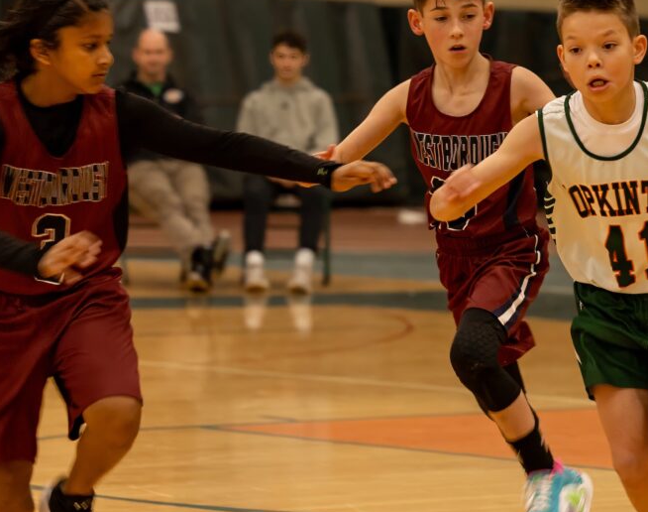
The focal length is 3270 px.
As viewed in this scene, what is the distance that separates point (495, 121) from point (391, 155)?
869 inches

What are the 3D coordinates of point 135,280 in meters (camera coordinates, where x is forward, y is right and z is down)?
(21.11, -1.22, 0.16)

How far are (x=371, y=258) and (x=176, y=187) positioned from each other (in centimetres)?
443

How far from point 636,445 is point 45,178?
1.44 m

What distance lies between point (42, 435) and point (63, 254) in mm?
5156

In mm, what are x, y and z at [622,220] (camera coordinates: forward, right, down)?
(7259, 664, -78)

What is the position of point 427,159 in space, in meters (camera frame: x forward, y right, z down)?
(8.96, 0.28, -0.26)

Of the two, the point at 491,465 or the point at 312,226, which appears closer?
the point at 491,465

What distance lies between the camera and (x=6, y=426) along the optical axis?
7.24 m

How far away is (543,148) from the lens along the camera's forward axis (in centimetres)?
743

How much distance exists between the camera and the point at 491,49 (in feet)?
103

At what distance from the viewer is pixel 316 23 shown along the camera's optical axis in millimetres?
30205

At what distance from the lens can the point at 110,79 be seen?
1081 inches

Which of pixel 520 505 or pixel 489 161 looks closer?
pixel 489 161

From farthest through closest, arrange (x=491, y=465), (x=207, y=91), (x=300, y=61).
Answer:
(x=207, y=91) → (x=300, y=61) → (x=491, y=465)

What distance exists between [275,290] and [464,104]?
11.6 m

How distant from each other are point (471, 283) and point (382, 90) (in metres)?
22.2

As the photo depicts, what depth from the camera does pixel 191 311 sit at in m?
18.4

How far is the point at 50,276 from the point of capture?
21.6 feet

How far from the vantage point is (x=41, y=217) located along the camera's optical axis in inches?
287

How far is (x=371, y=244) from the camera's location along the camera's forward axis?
87.0 ft

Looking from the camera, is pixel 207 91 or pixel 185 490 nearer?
pixel 185 490

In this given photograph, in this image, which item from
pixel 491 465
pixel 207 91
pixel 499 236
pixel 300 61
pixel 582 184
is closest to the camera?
pixel 582 184
